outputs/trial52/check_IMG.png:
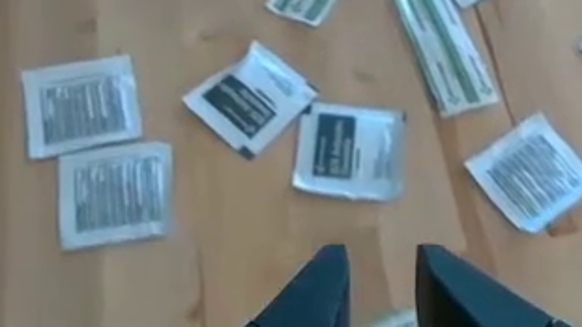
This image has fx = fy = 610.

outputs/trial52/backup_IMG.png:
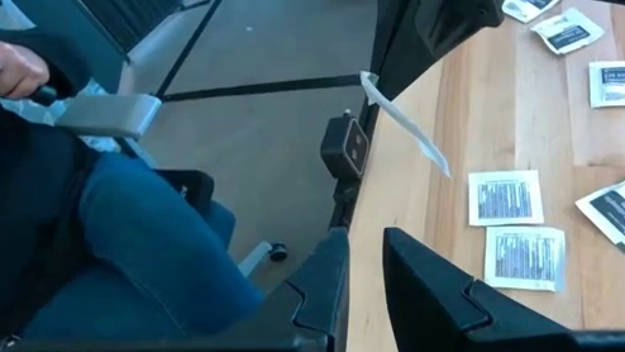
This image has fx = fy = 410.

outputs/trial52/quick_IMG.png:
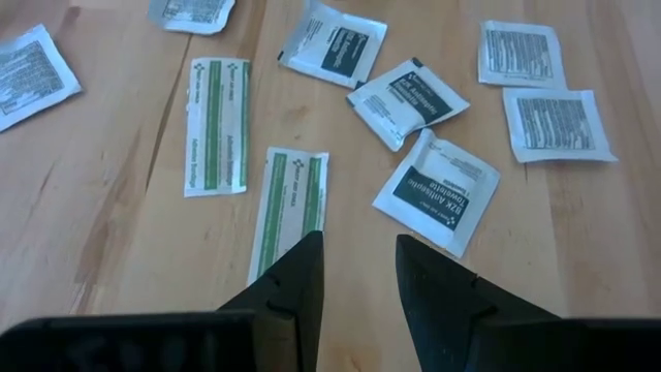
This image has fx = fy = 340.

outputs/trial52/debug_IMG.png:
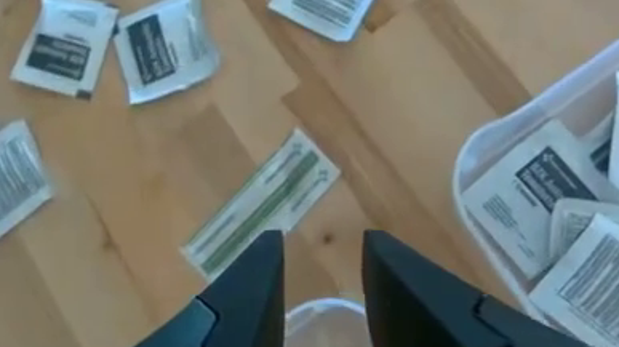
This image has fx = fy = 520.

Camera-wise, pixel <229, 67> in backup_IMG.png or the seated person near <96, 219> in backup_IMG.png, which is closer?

seated person near <96, 219> in backup_IMG.png

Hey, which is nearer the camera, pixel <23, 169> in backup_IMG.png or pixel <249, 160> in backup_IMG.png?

pixel <23, 169> in backup_IMG.png

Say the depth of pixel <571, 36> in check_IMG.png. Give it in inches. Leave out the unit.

13.9

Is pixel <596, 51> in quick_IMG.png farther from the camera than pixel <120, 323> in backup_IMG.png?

No

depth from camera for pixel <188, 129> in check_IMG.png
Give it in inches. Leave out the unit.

12.8

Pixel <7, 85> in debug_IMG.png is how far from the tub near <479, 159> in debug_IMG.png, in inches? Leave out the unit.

10.4

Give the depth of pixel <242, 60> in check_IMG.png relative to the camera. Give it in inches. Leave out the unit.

13.5

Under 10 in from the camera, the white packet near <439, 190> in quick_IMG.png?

Yes

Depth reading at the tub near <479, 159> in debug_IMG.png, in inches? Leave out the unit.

10.0

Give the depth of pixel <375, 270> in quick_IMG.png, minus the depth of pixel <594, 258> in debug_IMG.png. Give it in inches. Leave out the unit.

-2.6

